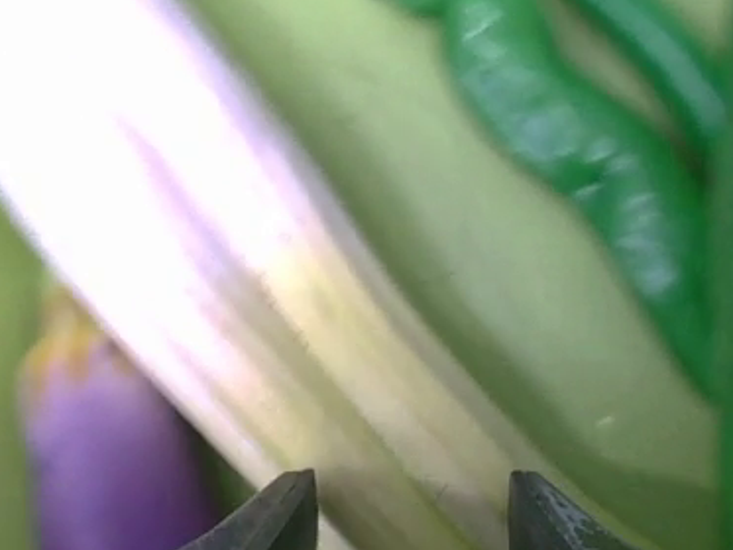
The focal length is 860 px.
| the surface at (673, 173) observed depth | 157 mm |
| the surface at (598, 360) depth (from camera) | 169 mm |
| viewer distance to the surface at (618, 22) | 169 mm |
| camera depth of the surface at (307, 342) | 157 mm |
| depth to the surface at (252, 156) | 161 mm |
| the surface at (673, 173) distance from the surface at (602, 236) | 18 mm |
